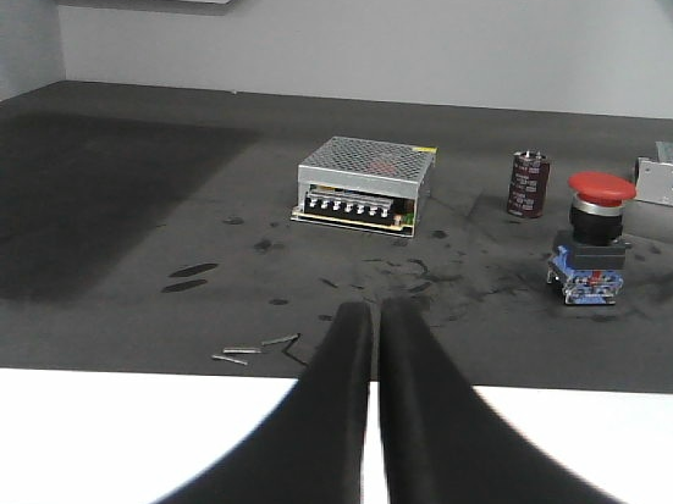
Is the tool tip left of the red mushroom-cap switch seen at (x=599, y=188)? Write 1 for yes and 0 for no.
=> 1
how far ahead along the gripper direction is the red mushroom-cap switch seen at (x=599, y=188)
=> Looks like 22.7 cm.
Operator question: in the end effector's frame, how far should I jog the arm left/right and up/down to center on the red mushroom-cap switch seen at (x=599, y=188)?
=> It's 13.3 cm right and 5.8 cm down.
